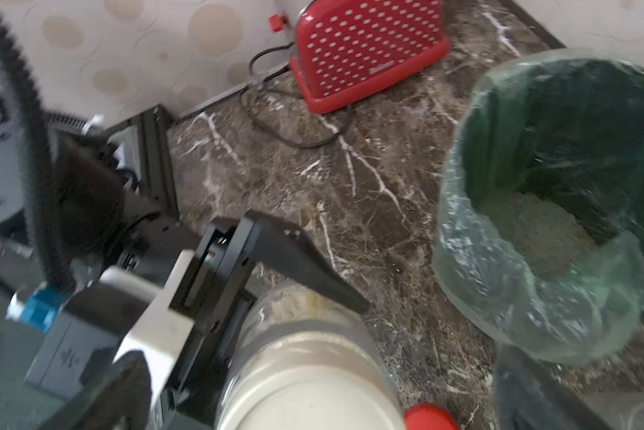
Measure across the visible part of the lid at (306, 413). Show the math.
True size ≈ 7.0 cm
Edges: (223, 413), (400, 413)
Size in the image = 400 − 223 = 177 px
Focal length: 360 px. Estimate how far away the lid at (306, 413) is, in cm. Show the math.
Depth = focal length × true size ÷ size in the image = 360 × 7.0 ÷ 177 = 14.2 cm
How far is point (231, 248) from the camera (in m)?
0.202
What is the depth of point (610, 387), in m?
0.389
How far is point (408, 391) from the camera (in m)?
0.427
